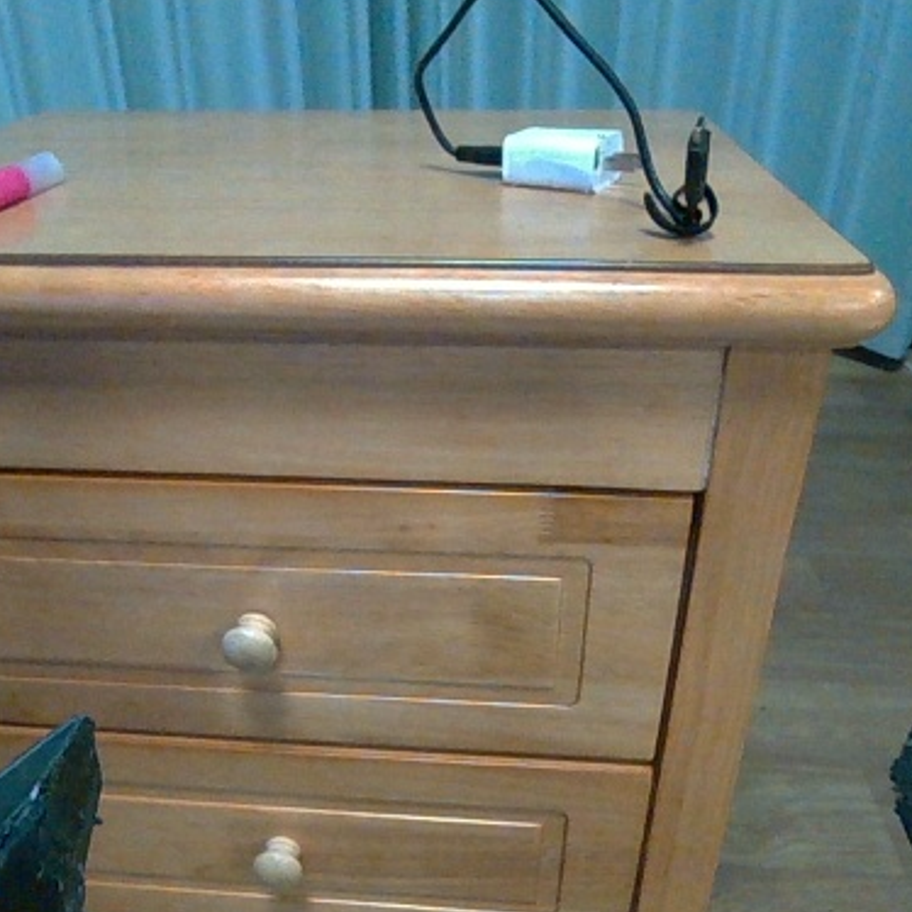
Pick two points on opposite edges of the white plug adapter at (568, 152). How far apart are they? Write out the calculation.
Physical span ≈ 2.7 cm
Endpoints: (568, 128), (568, 188)
Span in pixels = 188 - 128 = 60 px
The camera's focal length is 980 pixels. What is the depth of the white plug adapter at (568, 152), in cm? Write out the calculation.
Distance from the camera = focal length × physical span / span in pixels = 980 × 2.7 / 60 = 44.1 cm
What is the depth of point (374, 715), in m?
0.45
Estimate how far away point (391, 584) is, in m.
0.41
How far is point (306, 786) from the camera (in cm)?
48.2
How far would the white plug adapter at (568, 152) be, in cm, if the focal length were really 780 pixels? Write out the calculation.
Distance from the camera = focal length × physical span / span in pixels = 780 × 2.7 / 60 = 35.1 cm
